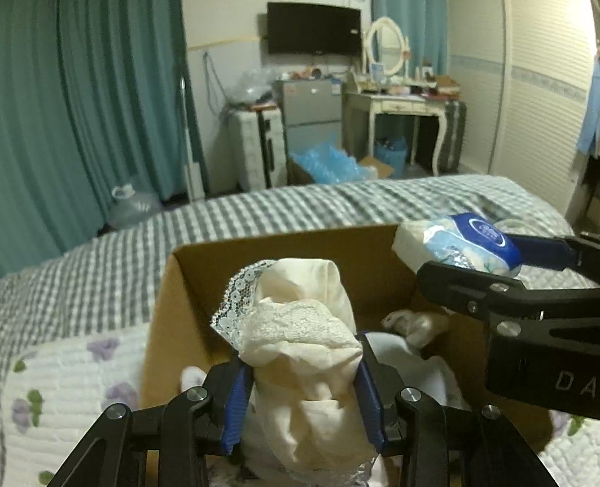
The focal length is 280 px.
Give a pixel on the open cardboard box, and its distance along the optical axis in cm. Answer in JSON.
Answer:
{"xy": [286, 244], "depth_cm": 19.4}

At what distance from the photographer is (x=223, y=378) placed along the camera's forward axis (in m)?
0.080

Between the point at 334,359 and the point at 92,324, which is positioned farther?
the point at 92,324

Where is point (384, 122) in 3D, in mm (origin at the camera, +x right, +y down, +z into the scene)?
(680, -1007, 2047)

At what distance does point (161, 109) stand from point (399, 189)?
1879 millimetres

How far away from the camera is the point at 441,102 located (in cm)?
178.6

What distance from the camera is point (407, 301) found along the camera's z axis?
25.7cm

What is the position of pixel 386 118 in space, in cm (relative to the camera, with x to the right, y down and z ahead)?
(69.9, -103.8, 203.6)

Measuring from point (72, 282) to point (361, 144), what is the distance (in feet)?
6.529

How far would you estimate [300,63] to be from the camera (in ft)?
5.678

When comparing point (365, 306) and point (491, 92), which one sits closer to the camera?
point (365, 306)

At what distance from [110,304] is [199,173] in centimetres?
176.2

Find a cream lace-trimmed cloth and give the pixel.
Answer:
[304, 343]

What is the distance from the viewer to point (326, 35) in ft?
5.284

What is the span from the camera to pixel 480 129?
1.930 meters

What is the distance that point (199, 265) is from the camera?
192mm

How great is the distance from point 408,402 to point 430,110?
2256 mm

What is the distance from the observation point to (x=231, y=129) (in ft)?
5.582

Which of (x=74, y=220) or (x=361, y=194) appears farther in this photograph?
(x=74, y=220)
